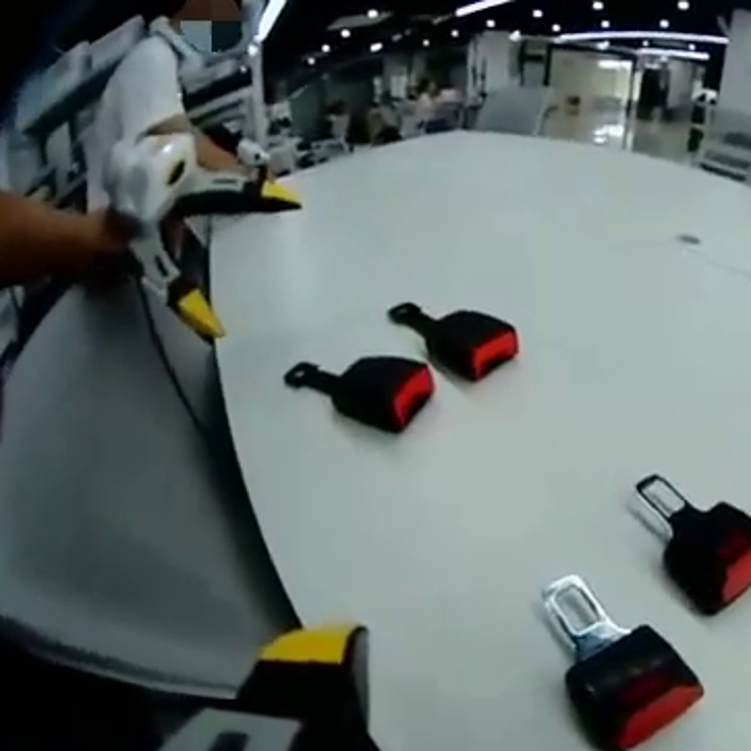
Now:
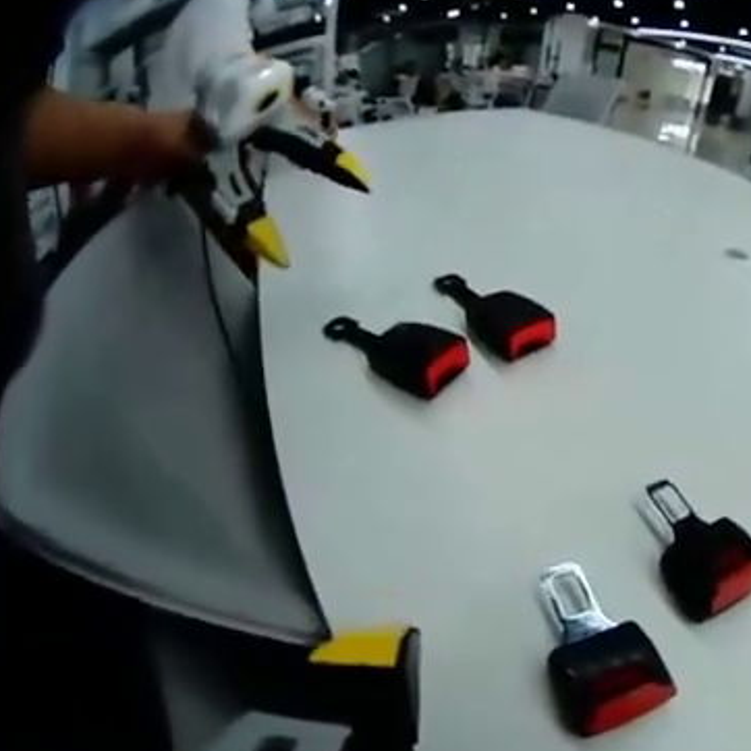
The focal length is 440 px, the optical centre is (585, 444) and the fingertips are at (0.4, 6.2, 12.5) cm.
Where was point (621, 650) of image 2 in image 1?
[640, 658]
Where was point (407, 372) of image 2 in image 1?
[374, 407]
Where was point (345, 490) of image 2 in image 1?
[327, 537]
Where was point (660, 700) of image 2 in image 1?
[688, 703]
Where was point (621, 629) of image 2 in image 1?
[635, 636]
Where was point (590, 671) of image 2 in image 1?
[611, 684]
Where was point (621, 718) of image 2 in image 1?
[650, 728]
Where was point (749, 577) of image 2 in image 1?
out of view
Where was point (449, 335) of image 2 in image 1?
[410, 363]
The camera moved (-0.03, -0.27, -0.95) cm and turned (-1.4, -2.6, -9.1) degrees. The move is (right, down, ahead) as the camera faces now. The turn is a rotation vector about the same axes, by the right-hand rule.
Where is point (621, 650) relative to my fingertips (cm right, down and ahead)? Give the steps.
Same point in image 1: (640, 658)
Lens distortion: too large to triangulate
Estimated depth: about 18.1 cm
Right of the camera: about 1.6 cm
Down from the camera: about 9.2 cm
Offset = (right, down, depth) - fingertips = (1.6, 9.2, 18.1) - (0.4, 6.2, 12.5) = (1.2, 3.0, 5.6) cm
Between the fingers? no
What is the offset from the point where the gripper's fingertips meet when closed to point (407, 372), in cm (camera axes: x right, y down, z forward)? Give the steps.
Same point in image 1: (374, 407)
Lens distortion: too large to triangulate
Estimated depth: about 29.2 cm
Right of the camera: about -12.7 cm
Down from the camera: about -5.2 cm
Offset = (right, down, depth) - fingertips = (-12.7, -5.2, 29.2) - (0.4, 6.2, 12.5) = (-13.1, -11.4, 16.7) cm
Between the fingers? no
